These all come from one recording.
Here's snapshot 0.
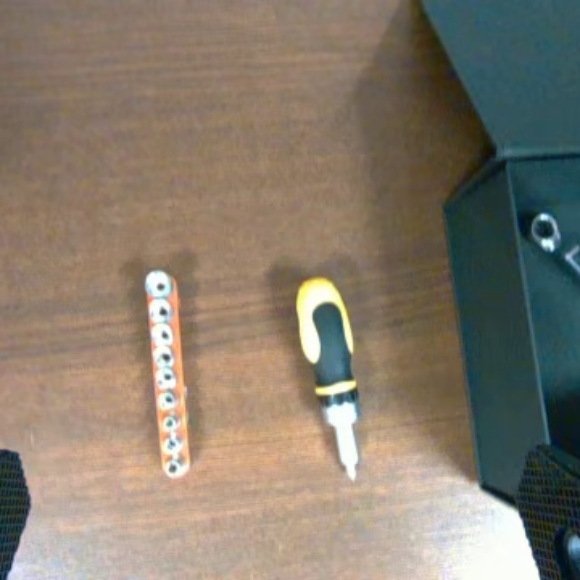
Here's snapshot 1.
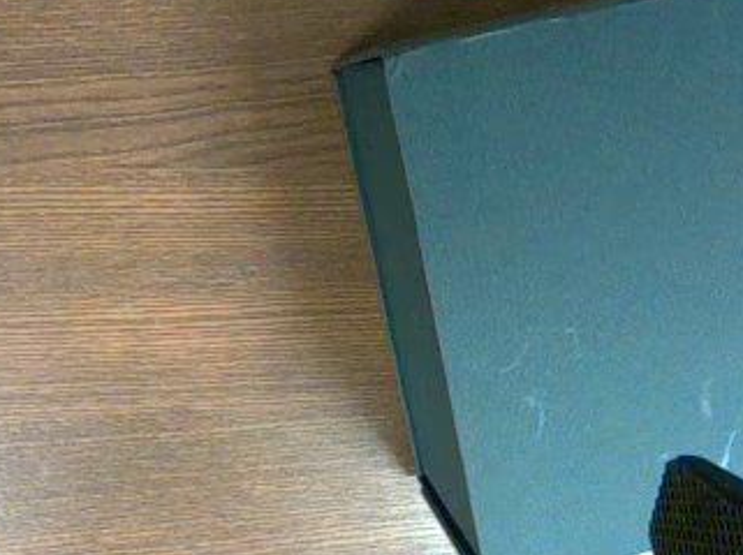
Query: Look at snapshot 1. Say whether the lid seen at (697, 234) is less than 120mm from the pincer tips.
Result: no
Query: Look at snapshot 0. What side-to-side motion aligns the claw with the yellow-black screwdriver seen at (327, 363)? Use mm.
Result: 30mm to the right
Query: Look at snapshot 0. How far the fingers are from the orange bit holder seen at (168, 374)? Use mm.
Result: 224mm
